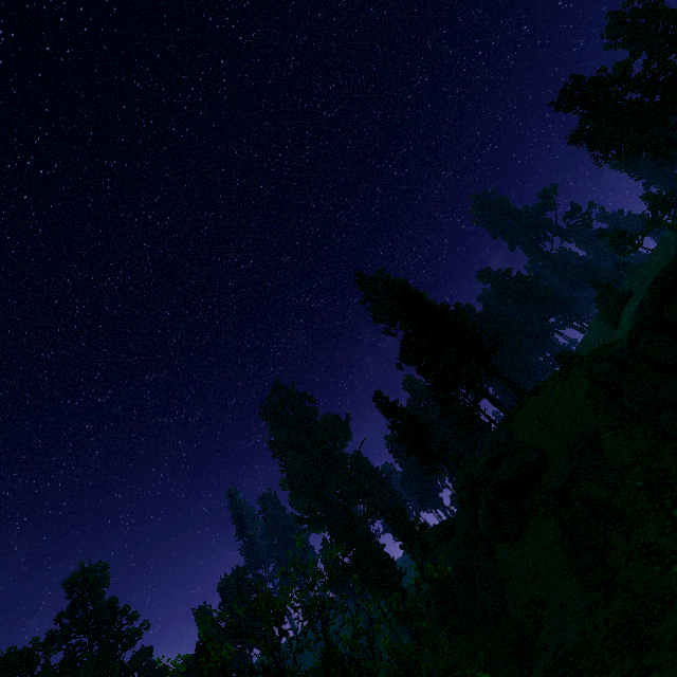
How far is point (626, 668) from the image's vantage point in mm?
11391

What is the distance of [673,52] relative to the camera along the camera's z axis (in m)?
59.6

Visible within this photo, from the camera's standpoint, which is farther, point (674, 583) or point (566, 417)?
point (566, 417)

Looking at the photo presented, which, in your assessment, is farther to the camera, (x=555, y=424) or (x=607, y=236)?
(x=607, y=236)

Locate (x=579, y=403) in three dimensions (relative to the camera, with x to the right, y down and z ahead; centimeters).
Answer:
(1326, 359, 1866)

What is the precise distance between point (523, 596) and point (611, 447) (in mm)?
11244

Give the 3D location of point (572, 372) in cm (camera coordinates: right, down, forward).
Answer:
(1418, 208, 2048)

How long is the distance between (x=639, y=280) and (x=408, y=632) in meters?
77.0

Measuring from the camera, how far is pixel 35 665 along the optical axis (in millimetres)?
58031

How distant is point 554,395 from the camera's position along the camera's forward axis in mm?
20625

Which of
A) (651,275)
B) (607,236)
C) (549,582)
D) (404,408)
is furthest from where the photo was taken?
(607,236)

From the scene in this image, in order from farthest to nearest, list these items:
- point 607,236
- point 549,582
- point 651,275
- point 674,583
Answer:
point 607,236 → point 651,275 → point 549,582 → point 674,583

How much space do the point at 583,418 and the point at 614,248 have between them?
226ft

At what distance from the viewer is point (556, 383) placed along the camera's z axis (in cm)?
2127

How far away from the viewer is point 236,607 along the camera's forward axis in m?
9.36

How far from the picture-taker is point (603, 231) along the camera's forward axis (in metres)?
68.9

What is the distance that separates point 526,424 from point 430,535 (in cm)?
2331

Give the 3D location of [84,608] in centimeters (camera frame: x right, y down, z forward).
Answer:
(-5317, 5649, 7075)

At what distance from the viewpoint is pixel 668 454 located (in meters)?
13.9

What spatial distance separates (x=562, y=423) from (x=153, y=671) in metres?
109

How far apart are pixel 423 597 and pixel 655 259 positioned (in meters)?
71.9

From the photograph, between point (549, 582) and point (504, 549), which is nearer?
point (549, 582)

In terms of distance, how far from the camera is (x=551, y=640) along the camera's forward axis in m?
15.8
